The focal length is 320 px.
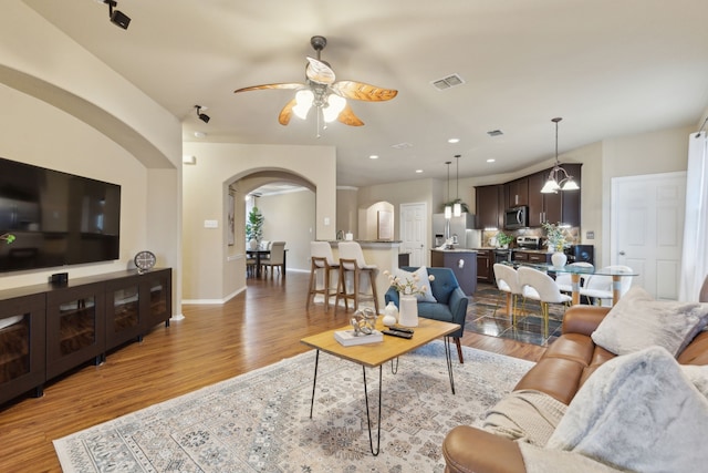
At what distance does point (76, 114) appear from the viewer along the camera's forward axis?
3.01 metres

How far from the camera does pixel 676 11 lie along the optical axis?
7.32 ft

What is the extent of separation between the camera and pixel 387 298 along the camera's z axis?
319 cm

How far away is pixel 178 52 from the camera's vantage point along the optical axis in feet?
9.04

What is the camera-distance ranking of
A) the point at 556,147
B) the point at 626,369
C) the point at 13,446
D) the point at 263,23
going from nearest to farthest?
1. the point at 626,369
2. the point at 13,446
3. the point at 263,23
4. the point at 556,147

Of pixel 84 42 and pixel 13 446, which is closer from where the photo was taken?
pixel 13 446

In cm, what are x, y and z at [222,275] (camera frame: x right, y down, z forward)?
(-216, 64, 534)

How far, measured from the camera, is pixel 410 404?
2.20m

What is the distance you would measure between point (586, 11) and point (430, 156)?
4.11 m

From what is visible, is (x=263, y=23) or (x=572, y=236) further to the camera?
(x=572, y=236)

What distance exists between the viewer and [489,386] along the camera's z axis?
248cm

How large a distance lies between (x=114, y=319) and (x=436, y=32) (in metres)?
3.74

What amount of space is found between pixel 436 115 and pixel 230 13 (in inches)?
107

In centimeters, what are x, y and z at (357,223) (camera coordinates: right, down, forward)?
(12, -41, 1011)

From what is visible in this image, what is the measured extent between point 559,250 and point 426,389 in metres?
3.44

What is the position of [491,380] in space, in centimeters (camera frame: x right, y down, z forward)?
(110, 114, 257)

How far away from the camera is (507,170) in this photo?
7.52 m

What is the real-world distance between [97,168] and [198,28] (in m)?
1.97

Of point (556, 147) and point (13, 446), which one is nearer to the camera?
point (13, 446)

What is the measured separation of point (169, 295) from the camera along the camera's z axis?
157 inches

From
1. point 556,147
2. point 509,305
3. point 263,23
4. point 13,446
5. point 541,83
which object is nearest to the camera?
point 13,446

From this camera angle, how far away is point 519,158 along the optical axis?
6.48m

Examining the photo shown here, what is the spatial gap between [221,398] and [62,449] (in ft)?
2.74
